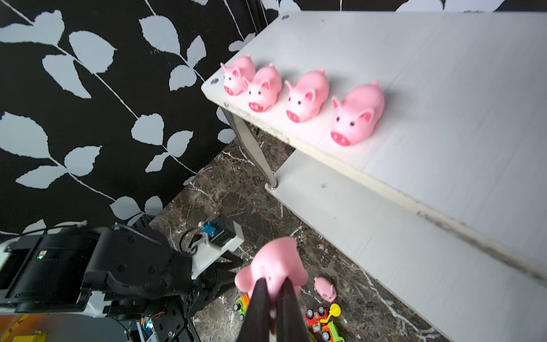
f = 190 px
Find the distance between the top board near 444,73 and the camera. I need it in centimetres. Approximately 15.9 cm.
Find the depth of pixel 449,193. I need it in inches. It's roughly 4.5 in from the lens.
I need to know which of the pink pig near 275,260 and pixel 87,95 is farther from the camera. Pixel 87,95 is deeper.
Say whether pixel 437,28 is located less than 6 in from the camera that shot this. nope
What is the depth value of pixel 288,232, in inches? 19.6 in or so.
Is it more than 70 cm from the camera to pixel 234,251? nope
